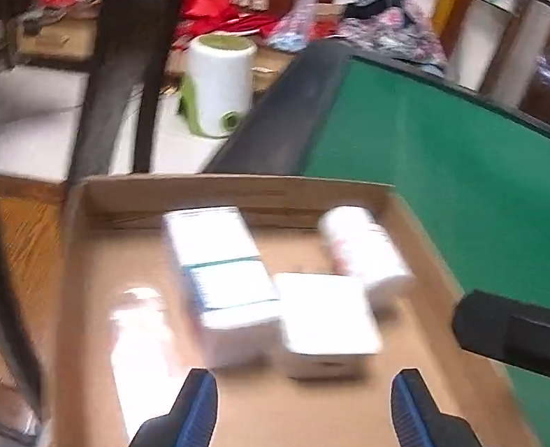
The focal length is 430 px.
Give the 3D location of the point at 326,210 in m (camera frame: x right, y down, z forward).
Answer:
(0.034, -0.009, 0.285)

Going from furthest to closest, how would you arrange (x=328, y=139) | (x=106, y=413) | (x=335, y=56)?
(x=335, y=56), (x=328, y=139), (x=106, y=413)

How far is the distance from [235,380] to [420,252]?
0.141 meters

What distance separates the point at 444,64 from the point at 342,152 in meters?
1.777

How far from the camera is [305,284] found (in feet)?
0.711

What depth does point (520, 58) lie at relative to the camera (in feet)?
3.972

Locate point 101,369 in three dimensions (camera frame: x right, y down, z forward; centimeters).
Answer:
(-8.3, 6.7, 18.3)

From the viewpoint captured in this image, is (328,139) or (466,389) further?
(328,139)

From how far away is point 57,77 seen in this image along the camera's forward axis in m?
2.075

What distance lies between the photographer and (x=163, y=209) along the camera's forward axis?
25.1cm

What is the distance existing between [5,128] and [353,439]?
203.6 cm

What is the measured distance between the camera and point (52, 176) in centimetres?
148.3

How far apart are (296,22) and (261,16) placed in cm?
37.5

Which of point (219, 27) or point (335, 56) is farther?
point (219, 27)

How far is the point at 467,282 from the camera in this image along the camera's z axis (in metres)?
0.297

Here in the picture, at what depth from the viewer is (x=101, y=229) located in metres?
0.244

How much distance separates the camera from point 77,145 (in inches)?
13.02

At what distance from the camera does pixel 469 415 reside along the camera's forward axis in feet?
0.665

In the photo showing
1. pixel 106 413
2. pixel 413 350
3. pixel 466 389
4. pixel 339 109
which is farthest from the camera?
pixel 339 109

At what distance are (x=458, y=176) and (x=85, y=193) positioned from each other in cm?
35.3

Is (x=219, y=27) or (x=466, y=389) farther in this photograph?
(x=219, y=27)

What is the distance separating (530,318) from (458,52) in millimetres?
2307

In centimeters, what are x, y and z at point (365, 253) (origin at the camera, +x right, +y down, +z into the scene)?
(5.1, 1.7, 24.0)
